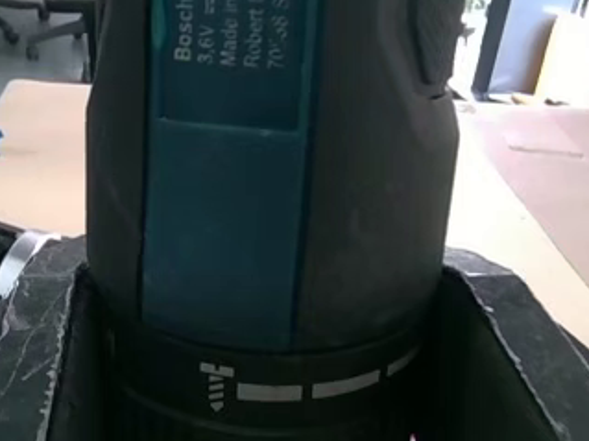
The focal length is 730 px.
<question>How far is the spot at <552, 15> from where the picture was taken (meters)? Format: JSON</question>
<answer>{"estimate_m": 1.627}</answer>
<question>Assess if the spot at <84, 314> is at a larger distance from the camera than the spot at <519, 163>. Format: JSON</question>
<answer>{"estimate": false}</answer>
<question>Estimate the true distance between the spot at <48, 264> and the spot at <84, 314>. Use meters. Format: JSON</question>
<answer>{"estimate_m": 0.008}</answer>
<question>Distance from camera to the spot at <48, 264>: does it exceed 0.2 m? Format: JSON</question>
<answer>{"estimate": false}</answer>
